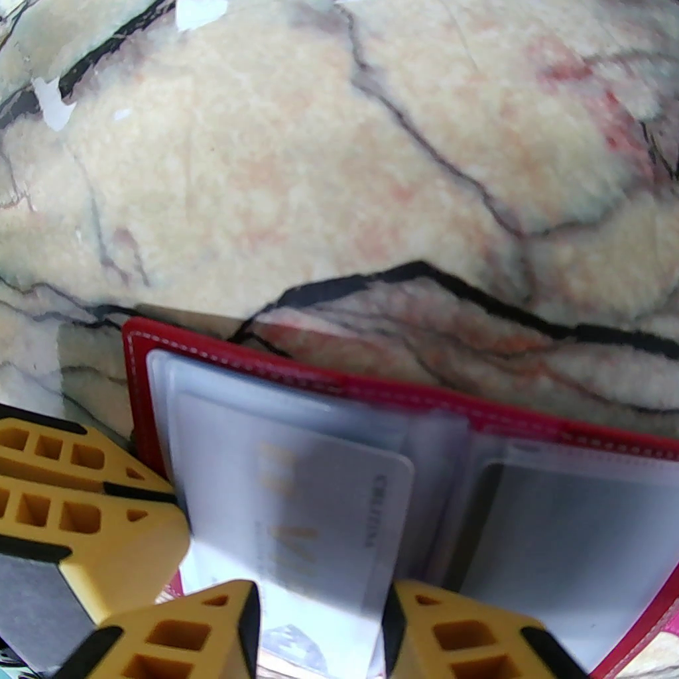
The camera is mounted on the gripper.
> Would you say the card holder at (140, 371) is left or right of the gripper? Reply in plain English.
Left, no doubt.
